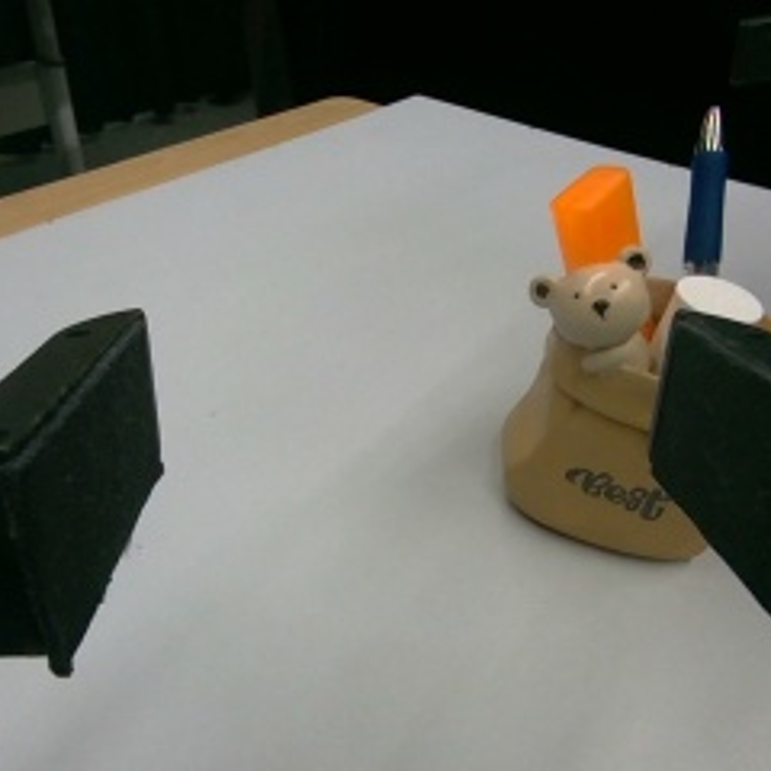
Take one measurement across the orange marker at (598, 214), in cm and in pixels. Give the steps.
Actual size ≈ 2.5 cm
Opposite edges: (557, 224), (635, 206)
Size in pixels = √((635 - 557)² + (224 - 206)²) = 80 px
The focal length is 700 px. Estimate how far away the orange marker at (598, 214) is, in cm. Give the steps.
Depth = focal length · actual size / size in pixels = 700 · 2.5 / 80 = 21.9 cm
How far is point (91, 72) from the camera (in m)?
2.228
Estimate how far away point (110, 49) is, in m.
2.253
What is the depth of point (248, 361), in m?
0.331
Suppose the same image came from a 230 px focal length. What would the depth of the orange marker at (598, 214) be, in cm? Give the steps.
Depth = focal length · actual size / size in pixels = 230 · 2.5 / 80 = 7.2 cm
